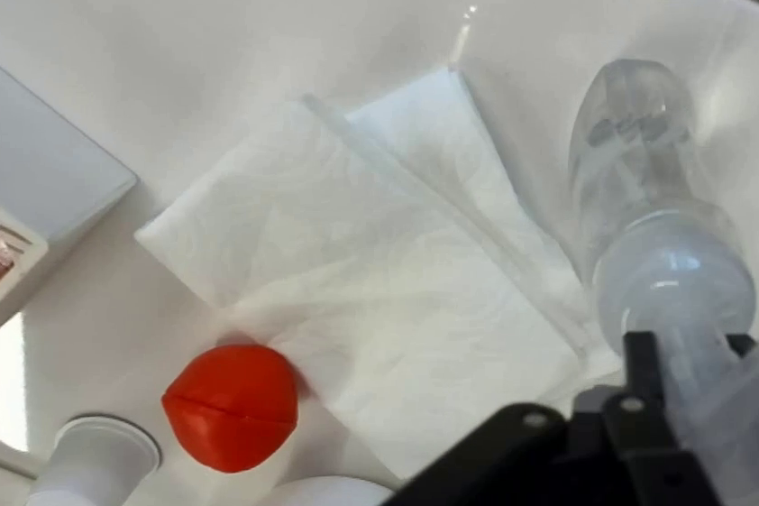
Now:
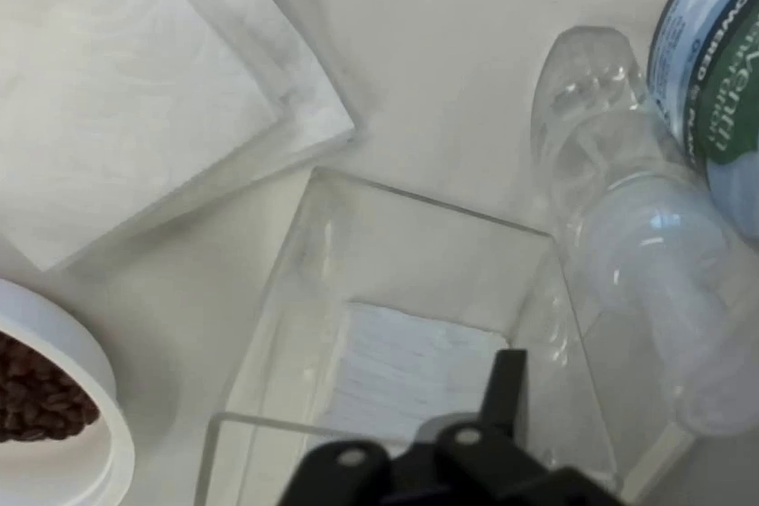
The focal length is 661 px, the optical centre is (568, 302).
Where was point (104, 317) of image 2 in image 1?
hidden
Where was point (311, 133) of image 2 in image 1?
[599, 366]
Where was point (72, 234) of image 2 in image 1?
[426, 452]
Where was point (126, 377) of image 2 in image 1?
out of view
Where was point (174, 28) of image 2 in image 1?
[516, 319]
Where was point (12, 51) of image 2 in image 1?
[403, 342]
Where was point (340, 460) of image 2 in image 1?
on the gripper
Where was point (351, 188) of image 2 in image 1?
hidden
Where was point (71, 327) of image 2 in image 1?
out of view
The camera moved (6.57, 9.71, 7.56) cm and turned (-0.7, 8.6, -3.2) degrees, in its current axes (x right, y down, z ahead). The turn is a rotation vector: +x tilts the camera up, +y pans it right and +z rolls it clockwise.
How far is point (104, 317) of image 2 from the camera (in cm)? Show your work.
In image 1: hidden, so can't triangulate
Depth ≈ 30.5 cm
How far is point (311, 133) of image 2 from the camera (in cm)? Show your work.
In image 1: (599, 366)
Lens distortion: small
Corrected for the turn = (599, 366) rotated by (0.7, -8.6, 3.2) degrees = (496, 357)
Disparity in y = 357 − 133 = 224 px
Pixels from centre = 357 − 302 = 55 px
Depth = (focal length × move down − pixels from centre × move ahead) ÷ disparity = (661 × 9.71 − 55 × 7.56) ÷ 224 = (6418.31 − 415.8) ÷ 224 = 6002.51 ÷ 224 = 26.8 cm
